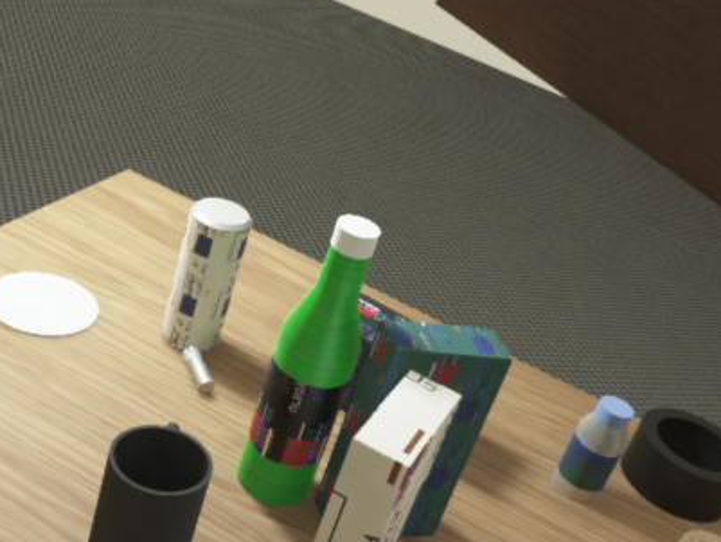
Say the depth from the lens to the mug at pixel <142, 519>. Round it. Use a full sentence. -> The mug at pixel <142, 519> has a depth from the camera of 0.66 m.
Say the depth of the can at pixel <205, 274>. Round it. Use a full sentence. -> The can at pixel <205, 274> has a depth from the camera of 0.90 m.
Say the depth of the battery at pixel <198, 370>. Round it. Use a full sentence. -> The battery at pixel <198, 370> has a depth from the camera of 0.90 m.
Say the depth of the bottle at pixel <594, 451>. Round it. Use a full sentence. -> The bottle at pixel <594, 451> has a depth from the camera of 0.89 m.
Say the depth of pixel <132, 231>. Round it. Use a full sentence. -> Pixel <132, 231> has a depth from the camera of 1.10 m.
